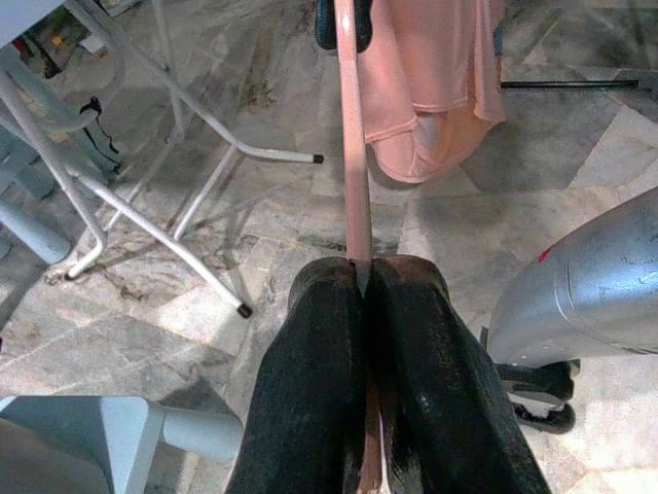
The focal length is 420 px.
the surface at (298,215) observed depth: 1136 millimeters
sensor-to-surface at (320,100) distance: 1410 millimeters
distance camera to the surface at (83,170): 844 millimeters
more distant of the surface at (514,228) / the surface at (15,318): the surface at (15,318)
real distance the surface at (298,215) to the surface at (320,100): 499 millimeters
